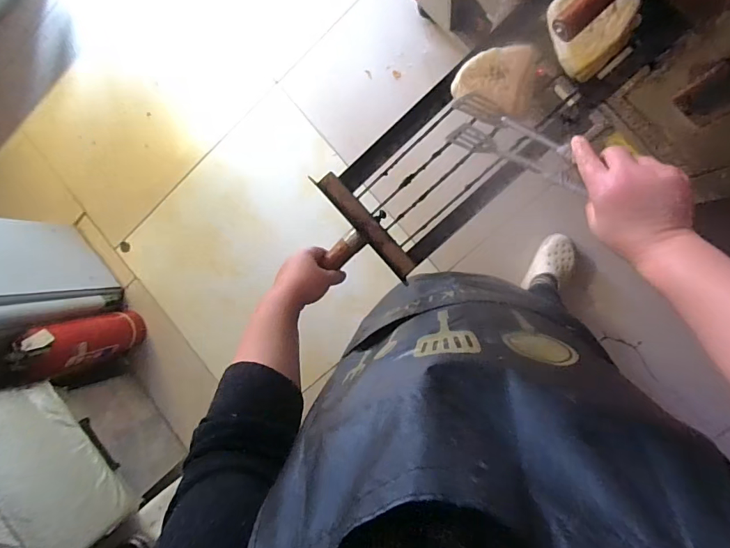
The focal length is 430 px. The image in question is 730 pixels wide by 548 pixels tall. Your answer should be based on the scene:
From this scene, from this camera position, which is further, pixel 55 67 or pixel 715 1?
pixel 55 67

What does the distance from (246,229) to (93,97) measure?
0.72 metres

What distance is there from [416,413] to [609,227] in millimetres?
325

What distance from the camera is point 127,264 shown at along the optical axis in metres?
1.56

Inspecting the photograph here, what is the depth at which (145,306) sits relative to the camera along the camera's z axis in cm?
155.3

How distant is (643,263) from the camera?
0.42 m

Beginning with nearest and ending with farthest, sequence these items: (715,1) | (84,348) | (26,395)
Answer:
1. (715,1)
2. (26,395)
3. (84,348)

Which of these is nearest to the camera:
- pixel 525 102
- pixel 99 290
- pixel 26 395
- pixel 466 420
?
pixel 466 420

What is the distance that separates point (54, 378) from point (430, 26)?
1532 mm

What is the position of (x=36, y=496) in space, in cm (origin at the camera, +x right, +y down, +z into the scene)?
(-77.0, 52.1, 99.3)

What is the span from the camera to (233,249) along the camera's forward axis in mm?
1497

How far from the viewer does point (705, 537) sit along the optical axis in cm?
18.5

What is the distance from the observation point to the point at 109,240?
5.078ft

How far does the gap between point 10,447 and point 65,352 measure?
32.0 cm

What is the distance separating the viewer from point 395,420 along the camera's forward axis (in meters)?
0.23

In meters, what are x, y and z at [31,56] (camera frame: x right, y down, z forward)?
(-1.363, -0.890, 1.730)

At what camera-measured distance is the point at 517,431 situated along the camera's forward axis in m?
0.23

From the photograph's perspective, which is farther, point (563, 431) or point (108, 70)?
point (108, 70)

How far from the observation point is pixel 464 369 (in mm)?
278

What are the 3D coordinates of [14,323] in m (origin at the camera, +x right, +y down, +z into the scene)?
(-1.143, 0.162, 1.380)

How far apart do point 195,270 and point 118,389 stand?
1.576ft

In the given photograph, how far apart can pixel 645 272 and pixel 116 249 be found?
1.65 metres
